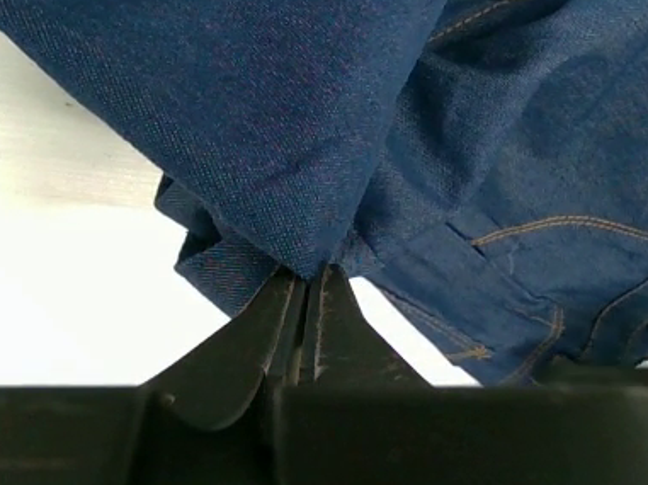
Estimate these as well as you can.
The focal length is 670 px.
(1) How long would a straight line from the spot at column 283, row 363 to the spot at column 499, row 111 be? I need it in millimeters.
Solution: Somewhere around 219 mm.
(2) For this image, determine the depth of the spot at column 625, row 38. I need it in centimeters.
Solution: Roughly 31.4 cm.
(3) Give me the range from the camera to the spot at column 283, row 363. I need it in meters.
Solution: About 0.091 m from the camera.
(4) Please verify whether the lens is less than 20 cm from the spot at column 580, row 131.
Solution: No.
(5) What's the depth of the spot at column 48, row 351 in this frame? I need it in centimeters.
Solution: I'd say 32.1 cm.
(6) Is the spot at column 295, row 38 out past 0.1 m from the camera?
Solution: Yes.
